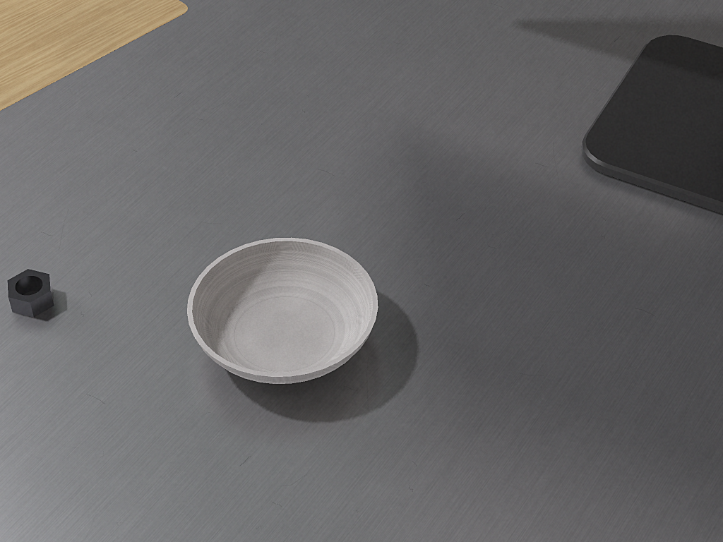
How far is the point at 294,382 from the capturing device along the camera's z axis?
0.768 m

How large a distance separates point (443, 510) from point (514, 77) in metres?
0.390

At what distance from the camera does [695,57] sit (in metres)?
1.000

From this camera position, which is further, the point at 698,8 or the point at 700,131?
the point at 698,8

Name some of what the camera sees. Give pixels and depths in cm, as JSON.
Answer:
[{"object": "nut", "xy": [28, 285], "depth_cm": 84.1}]

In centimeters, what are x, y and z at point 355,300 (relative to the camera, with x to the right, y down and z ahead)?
(-0.4, 1.8, 81.9)

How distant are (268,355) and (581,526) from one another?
210 millimetres

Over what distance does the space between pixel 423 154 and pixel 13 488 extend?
367 mm

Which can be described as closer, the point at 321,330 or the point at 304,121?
the point at 321,330

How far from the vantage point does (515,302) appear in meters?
0.838

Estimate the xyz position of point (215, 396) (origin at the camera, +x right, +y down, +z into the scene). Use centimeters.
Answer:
(-8.5, 7.4, 78.5)

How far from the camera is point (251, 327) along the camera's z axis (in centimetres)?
81.9

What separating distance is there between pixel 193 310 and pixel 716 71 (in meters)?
0.443

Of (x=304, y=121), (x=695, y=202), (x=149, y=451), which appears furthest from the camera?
(x=304, y=121)

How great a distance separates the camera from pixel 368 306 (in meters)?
0.804

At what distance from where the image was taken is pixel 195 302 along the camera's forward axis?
803 millimetres

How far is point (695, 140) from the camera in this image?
93.3 centimetres

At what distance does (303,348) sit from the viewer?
31.75 inches
